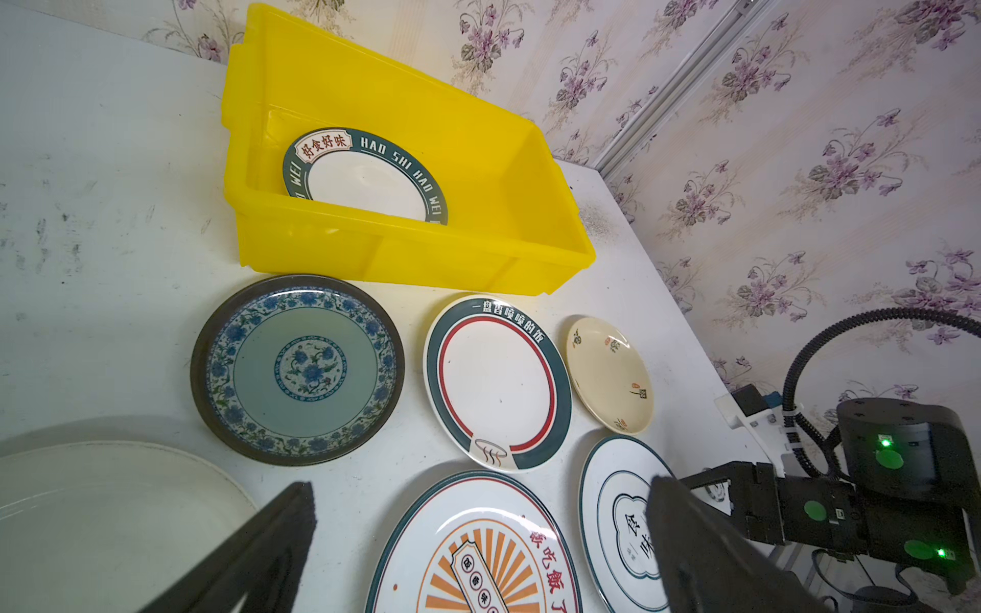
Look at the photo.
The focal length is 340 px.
### Real-world size check: the teal plate at pixel column 298, row 360 or the bright yellow rectangular plastic bin at pixel column 304, row 81, which is smaller?
teal plate

### Assuming the camera doesn't move, which way should the teal plate at pixel column 298, row 360 be pushed sideways so it sits in the horizontal centre of the image?
right

### in this photo, which way does the bright yellow rectangular plastic bin at pixel column 304, row 81 have to slide to end up at the white plate at pixel column 475, row 550: right or left?
right

### If the white plate at pixel column 475, row 550 were slid to the bright yellow rectangular plastic bin at pixel column 304, row 81, which way would it move in the image, down or up?
up

